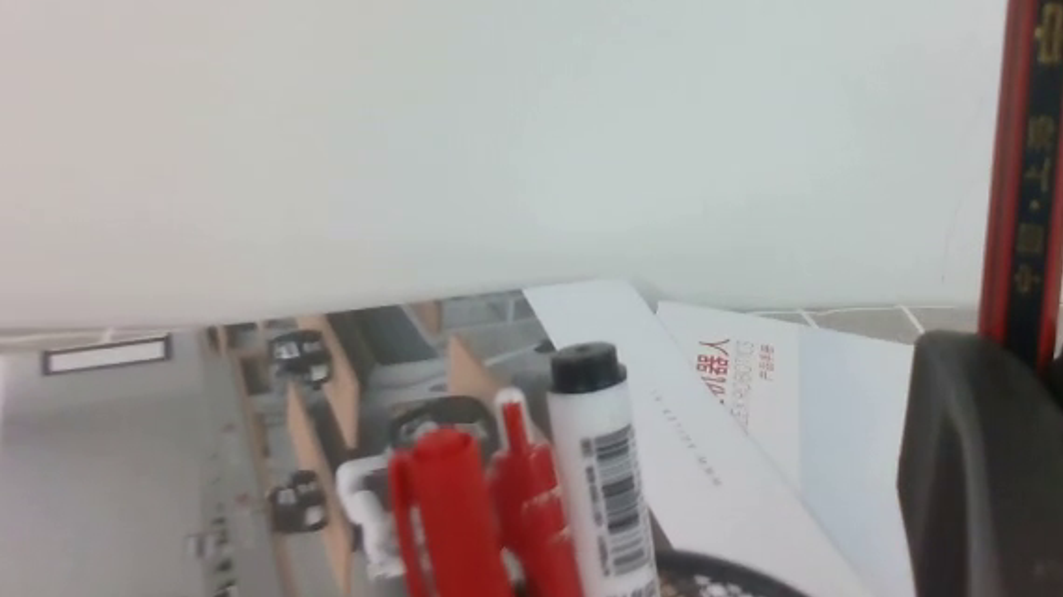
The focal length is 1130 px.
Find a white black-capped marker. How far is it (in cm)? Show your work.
Pixel: (601, 461)
Edges: (561, 486), (640, 473)
Span in the image = √((640 − 561)² + (486 − 473)²) = 80 px
Real span ≈ 1.5 cm
Depth = focal length × real span ÷ span in the image = 1130 × 1.5 ÷ 80 = 21.2 cm
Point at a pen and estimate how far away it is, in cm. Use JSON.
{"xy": [1043, 34], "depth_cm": 10.5}
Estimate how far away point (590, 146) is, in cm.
45.3
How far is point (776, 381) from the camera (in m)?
0.43
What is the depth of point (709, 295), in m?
0.50
